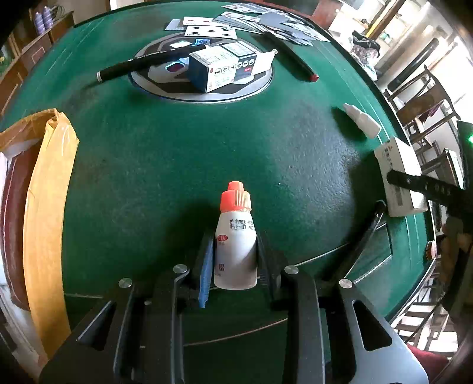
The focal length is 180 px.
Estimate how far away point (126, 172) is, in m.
0.131
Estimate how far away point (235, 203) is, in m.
0.115
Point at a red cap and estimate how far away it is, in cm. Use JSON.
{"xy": [235, 199], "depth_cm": 11.6}
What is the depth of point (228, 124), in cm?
16.2
